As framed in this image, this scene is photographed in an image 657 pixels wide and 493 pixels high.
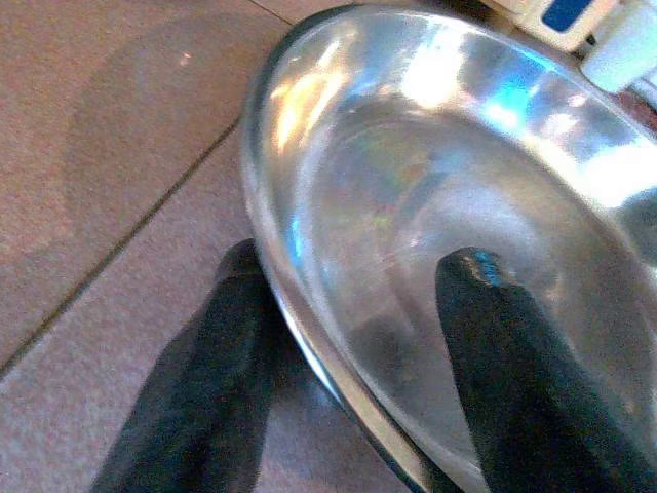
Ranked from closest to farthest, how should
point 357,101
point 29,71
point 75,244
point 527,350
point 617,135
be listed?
point 527,350 < point 75,244 < point 29,71 < point 357,101 < point 617,135

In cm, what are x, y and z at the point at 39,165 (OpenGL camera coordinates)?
(-7.3, 2.1, -10.2)

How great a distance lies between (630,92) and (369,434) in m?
0.368

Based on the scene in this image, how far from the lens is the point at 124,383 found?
0.274ft

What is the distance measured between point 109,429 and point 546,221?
172mm

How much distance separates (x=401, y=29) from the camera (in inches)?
5.92

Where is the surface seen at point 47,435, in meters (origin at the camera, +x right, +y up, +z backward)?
(-0.052, -0.034, -0.075)

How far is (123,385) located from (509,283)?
0.080 metres

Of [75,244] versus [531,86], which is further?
[531,86]

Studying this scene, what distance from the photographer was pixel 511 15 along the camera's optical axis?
0.260 m

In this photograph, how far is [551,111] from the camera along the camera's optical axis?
0.606 feet

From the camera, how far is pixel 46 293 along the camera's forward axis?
8.8cm

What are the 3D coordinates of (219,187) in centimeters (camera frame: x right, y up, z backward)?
(-3.2, 1.8, -11.8)

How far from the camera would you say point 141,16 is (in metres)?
0.147

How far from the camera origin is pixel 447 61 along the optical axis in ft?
0.551

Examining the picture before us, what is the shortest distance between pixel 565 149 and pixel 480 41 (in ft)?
0.210

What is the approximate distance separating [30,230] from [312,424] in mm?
78

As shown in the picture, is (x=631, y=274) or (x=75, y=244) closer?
(x=75, y=244)

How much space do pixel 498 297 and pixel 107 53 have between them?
0.137 m

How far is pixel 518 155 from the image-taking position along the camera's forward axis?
0.187 m

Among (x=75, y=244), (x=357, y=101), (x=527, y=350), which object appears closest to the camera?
(x=527, y=350)

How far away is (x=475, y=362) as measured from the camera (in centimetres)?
7.6

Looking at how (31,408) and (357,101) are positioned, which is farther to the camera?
(357,101)
